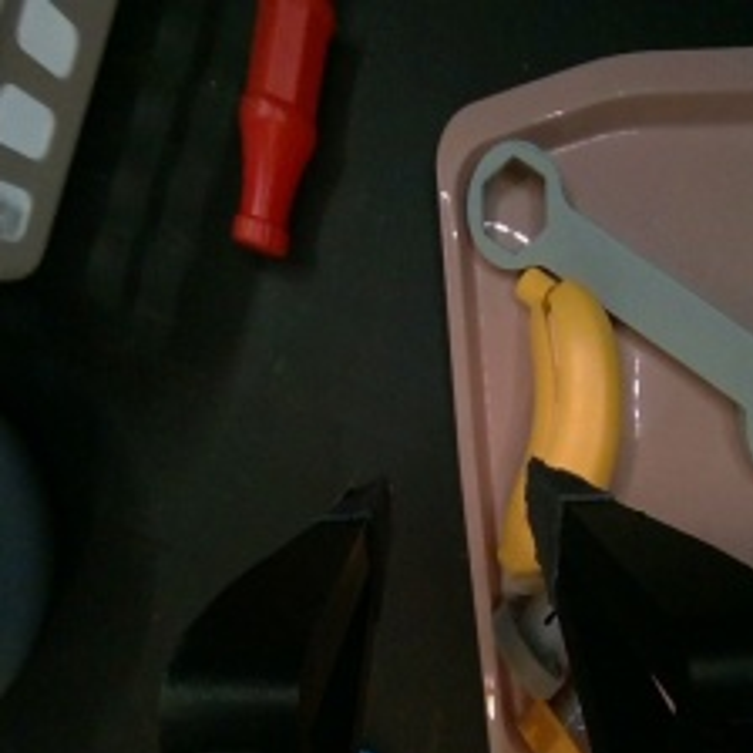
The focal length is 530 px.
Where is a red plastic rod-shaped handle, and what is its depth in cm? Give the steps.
Position in the image: (290, 122)
Edges: (240, 119), (313, 131)
Span in pixels = √((313 - 240)² + (131 - 119)²) = 74 px
True span ≈ 2.7 cm
Distance from the camera = focal length × true span / span in pixels = 530 × 2.7 / 74 = 19.3 cm
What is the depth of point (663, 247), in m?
0.213
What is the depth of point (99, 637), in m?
0.240
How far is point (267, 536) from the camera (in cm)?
23.2
